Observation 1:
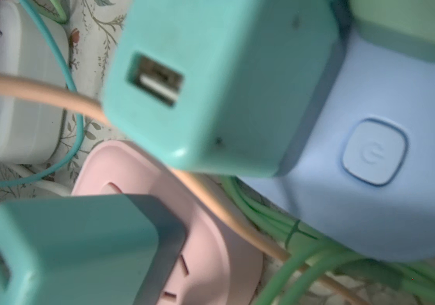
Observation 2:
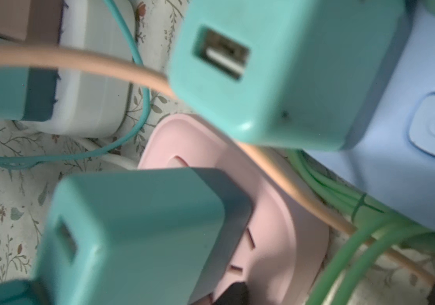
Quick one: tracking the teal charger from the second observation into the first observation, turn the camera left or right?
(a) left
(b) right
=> a
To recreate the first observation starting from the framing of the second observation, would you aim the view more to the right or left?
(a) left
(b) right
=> b
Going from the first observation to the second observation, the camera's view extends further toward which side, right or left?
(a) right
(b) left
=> b
